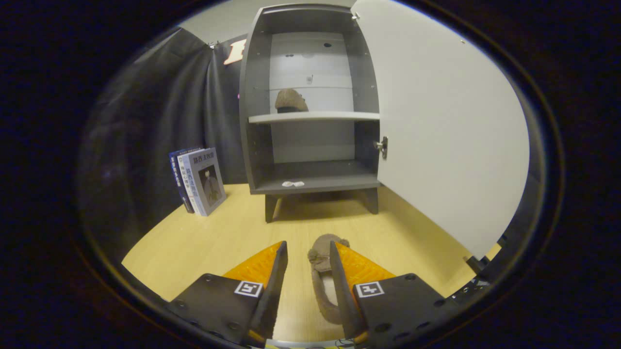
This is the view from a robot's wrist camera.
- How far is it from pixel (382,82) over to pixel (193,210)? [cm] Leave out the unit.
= 78.2
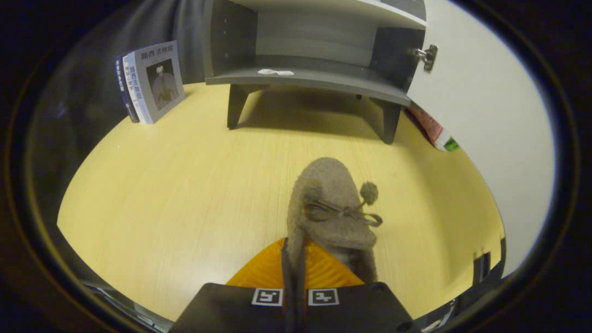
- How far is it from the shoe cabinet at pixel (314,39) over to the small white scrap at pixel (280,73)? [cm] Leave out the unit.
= 30.3
